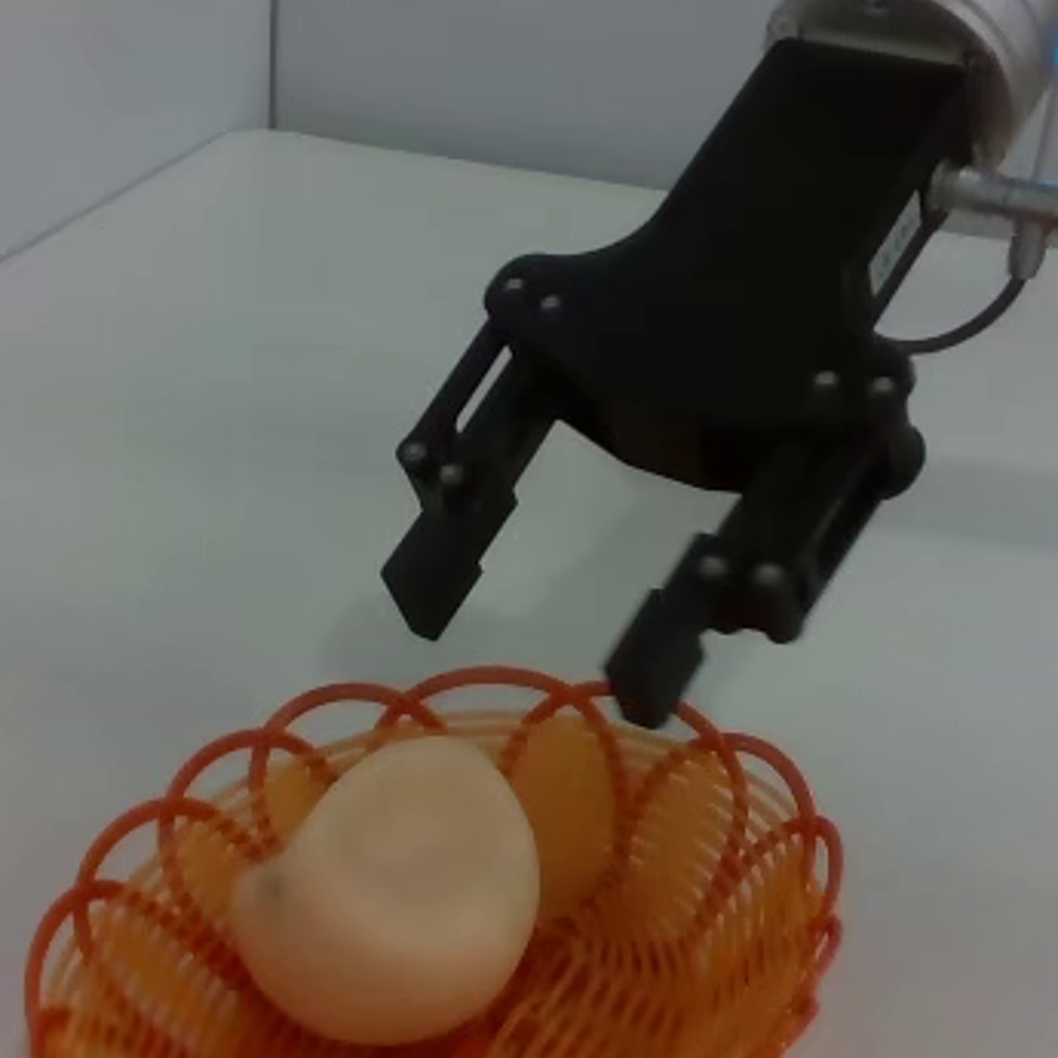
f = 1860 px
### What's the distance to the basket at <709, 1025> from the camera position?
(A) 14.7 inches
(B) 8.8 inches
A

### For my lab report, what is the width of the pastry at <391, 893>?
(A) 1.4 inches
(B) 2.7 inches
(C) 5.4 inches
B

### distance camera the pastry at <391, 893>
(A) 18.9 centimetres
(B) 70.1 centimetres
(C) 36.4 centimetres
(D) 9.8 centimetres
C

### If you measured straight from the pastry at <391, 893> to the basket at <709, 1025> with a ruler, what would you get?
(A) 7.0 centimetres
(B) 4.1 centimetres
A

